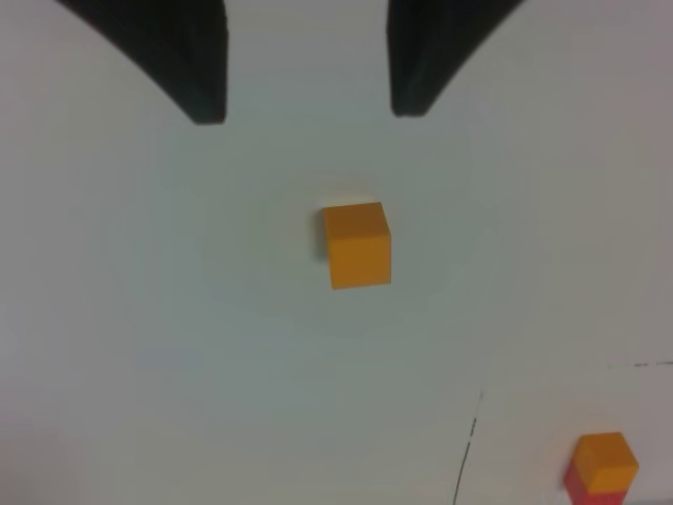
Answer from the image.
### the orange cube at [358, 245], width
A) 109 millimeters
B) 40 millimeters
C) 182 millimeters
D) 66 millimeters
B)

